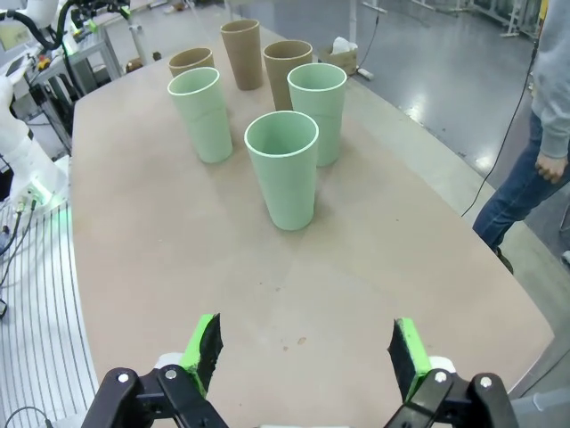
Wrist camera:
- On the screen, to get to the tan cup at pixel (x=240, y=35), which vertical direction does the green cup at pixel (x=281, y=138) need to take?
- up
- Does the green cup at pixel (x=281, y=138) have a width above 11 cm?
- no
